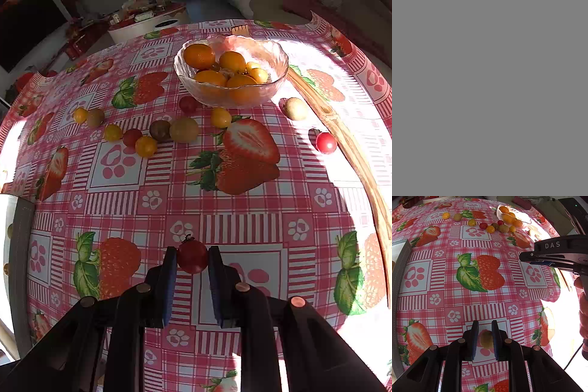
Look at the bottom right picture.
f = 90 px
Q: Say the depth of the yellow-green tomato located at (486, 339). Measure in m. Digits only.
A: 0.129
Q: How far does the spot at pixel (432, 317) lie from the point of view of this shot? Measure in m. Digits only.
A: 0.116
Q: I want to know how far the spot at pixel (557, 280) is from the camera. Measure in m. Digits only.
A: 0.225
